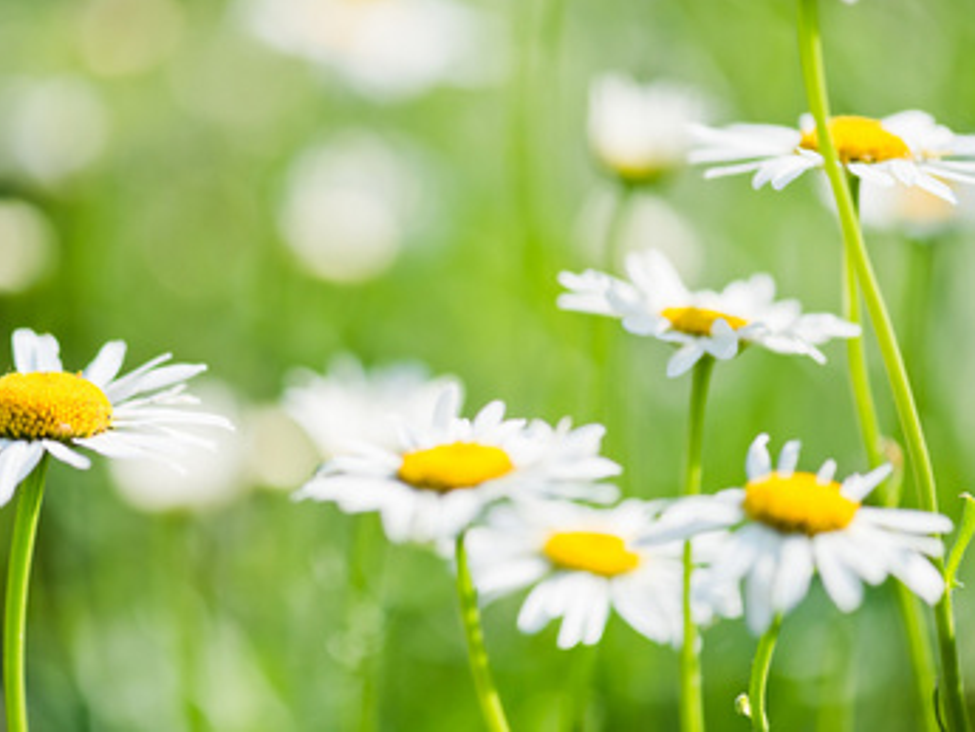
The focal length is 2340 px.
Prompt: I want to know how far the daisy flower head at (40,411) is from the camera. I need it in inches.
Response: 11.5 inches or so.

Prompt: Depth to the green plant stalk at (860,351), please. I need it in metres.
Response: Looks like 0.305 metres.

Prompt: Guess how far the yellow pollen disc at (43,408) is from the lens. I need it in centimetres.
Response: It's about 29.2 centimetres away.

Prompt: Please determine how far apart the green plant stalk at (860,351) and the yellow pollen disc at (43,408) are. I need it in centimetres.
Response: Somewhere around 10.6 centimetres.

